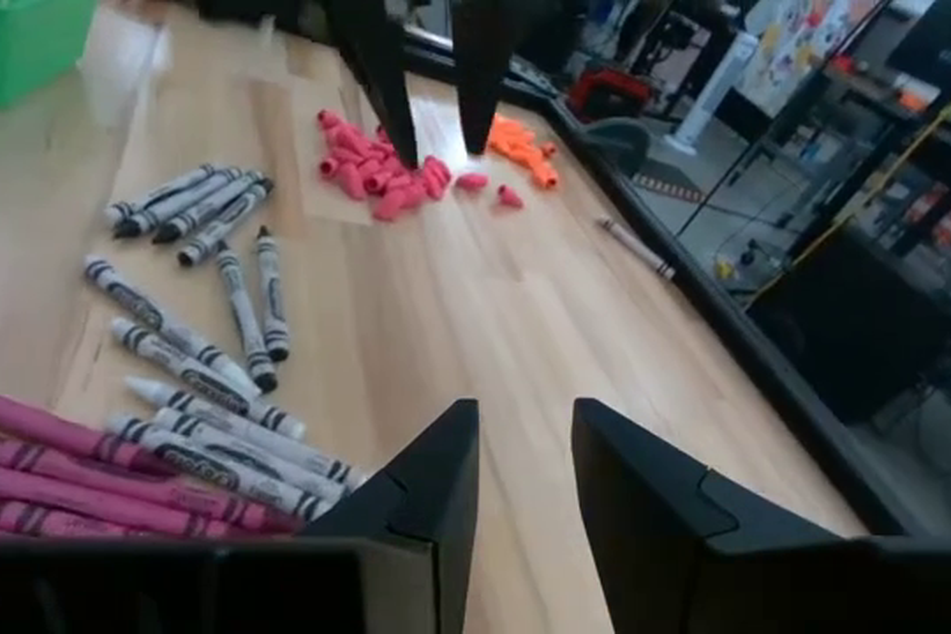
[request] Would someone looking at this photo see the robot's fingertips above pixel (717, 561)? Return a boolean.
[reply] True.
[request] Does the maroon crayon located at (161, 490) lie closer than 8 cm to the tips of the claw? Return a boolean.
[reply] False
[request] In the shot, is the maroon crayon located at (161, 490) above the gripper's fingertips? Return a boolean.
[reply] False.
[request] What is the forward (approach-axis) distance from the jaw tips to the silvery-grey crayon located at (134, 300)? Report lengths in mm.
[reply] ~115 mm.
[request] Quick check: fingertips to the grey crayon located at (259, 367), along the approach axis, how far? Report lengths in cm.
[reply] ~10.7 cm.
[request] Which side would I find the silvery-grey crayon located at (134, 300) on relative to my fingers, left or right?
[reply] Left.
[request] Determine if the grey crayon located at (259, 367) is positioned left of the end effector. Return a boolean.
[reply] True
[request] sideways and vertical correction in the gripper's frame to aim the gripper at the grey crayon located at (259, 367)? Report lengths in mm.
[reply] Left: 96 mm / down: 41 mm.
